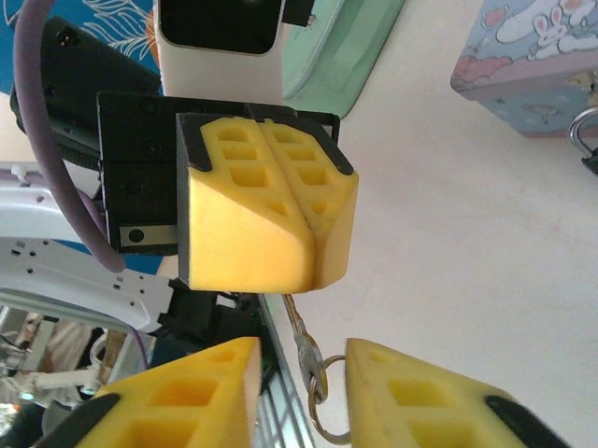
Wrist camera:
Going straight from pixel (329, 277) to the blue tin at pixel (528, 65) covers 0.181 m.
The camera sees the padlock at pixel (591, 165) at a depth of 0.193 m.
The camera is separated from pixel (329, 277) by 0.093 m.
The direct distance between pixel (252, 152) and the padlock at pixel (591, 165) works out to 0.189 m.
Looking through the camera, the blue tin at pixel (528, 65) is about 0.193 m away.
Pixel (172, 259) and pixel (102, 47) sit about 0.666 m from each other.
